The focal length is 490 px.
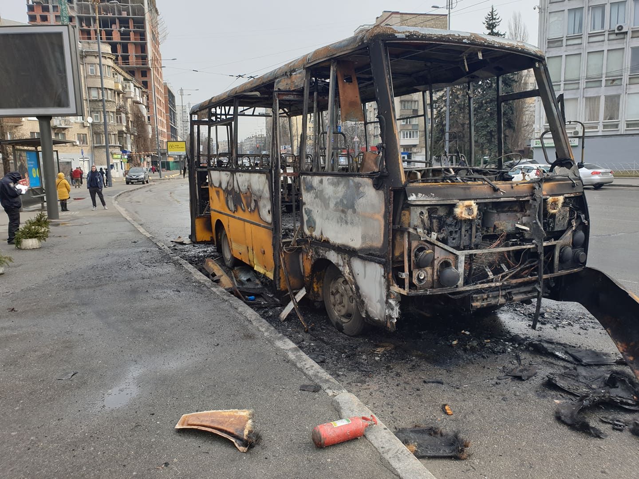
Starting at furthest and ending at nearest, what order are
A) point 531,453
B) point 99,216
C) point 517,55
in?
1. point 99,216
2. point 517,55
3. point 531,453

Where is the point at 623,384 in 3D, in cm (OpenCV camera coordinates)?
(233, 111, 374)

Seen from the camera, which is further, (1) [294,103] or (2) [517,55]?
(1) [294,103]

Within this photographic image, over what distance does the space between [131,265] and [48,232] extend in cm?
428

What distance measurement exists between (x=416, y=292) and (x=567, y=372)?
1470 millimetres

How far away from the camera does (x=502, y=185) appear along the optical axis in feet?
14.1

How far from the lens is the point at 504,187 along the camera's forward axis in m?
4.28

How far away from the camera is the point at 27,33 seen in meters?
14.0

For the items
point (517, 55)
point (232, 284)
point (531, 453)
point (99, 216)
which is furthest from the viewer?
point (99, 216)

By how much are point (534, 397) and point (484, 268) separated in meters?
1.13

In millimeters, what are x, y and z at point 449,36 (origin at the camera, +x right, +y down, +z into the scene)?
(1137, -1773, 4270)

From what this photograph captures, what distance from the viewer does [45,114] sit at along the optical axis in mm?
14664

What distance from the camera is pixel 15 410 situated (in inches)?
137

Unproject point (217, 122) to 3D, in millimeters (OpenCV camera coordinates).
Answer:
(-1718, -1973, 8250)

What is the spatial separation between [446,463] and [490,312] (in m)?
2.93

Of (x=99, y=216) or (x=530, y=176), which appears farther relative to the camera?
(x=99, y=216)

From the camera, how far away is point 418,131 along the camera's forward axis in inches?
233

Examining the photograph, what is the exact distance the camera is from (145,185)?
135 feet

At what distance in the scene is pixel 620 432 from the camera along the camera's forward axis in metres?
3.24

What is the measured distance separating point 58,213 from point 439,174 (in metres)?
14.4

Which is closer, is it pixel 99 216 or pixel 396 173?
pixel 396 173

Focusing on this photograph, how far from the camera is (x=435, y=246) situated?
401cm

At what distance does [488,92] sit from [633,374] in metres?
3.23
